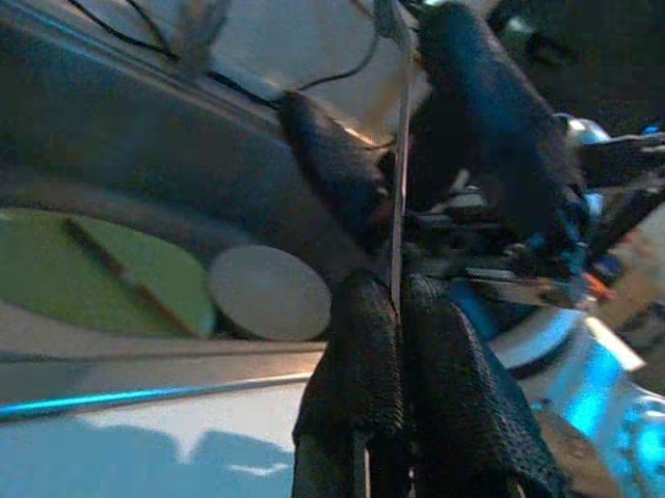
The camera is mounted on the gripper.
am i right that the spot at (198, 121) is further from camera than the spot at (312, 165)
yep

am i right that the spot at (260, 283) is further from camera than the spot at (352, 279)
yep

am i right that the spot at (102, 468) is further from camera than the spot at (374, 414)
yep

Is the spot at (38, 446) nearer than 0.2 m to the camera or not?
yep

